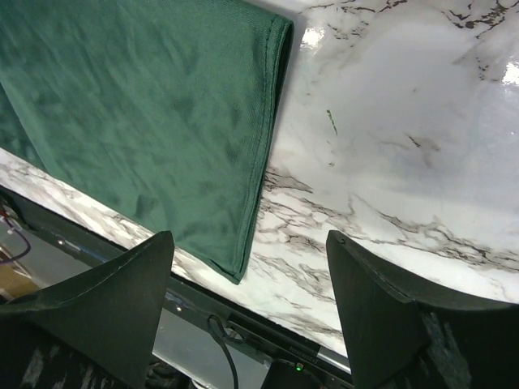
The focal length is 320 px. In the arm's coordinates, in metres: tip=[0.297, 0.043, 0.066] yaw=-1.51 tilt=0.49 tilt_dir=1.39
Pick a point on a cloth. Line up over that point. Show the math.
Cloth: at (143, 101)
Where the gripper would land: (294, 172)
Offset right in the picture ≈ -0.104 m
Offset up in the picture ≈ 0.022 m
Picture right, in the arm's axes = (cos(yaw), sin(yaw)) = (cos(-1.51), sin(-1.51)) = (0.061, -0.998)
Picture up, in the arm's axes = (-sin(yaw), cos(yaw)) = (0.998, 0.061)
Move = offset right × picture right + offset up × picture up = -0.104 × (0.061, -0.998) + 0.022 × (0.998, 0.061) = (0.016, 0.105) m
New position = tip + move = (0.297, 0.043) + (0.016, 0.105) = (0.313, 0.148) m
Length of the move = √(0.016² + 0.105²) = 0.106 m
Lined up before the move (within 0.02 m)? 0.106 ≥ 0.02, so no
